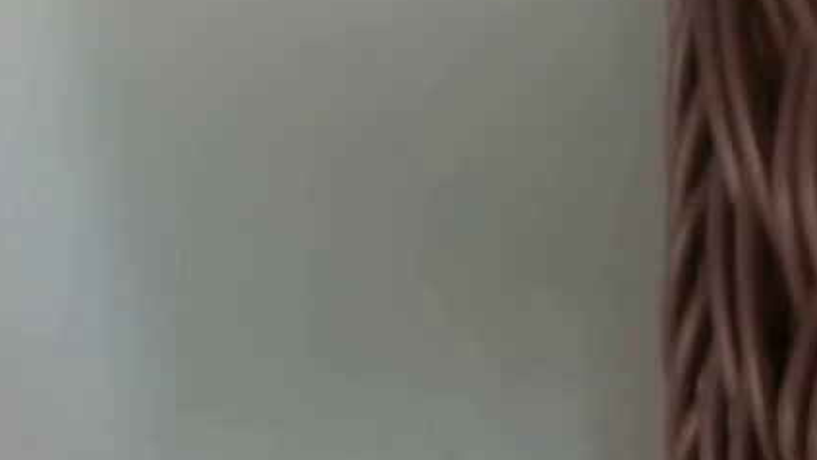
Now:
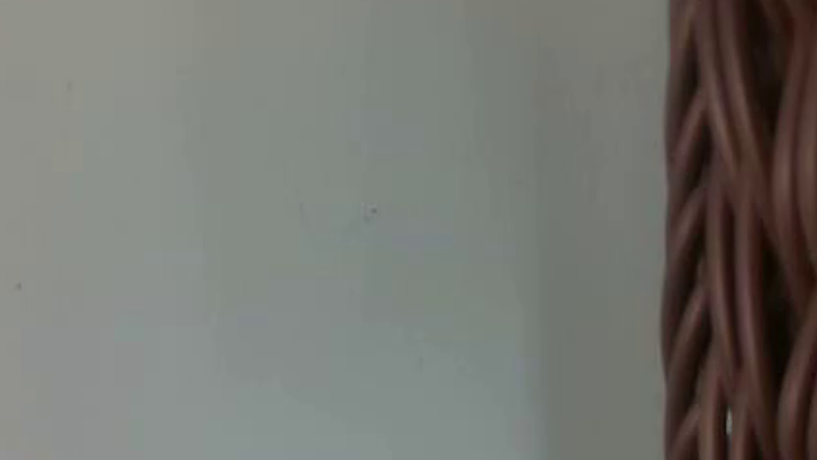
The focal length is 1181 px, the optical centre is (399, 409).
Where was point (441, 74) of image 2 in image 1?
[504, 207]
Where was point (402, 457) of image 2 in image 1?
out of view
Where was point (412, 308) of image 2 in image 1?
out of view
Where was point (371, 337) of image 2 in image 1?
out of view
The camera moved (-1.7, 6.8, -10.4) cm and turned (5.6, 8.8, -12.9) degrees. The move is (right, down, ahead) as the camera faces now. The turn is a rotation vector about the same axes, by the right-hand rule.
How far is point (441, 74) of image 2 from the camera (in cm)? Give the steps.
Same point in image 1: (504, 207)
Lens distortion: small
Corrected for the turn = (504, 207) rotated by (-5.6, -8.8, 12.9) degrees = (352, 332)
Parallax in y = 332 - 74 = 258 px
Pixels from centre = 332 - 409 = -77 px
Depth = (focal length * move down - pixels from centre * move ahead) / parallax = (1181 * 6.8 - (-77) * (-10.4)) / 258 = (8030.8 - 800.8) / 258 = 7230 / 258 = 28.0 cm
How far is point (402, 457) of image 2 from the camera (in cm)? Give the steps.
Same point in image 1: out of view, so can't triangulate
Estimated depth ~ 28.7 cm
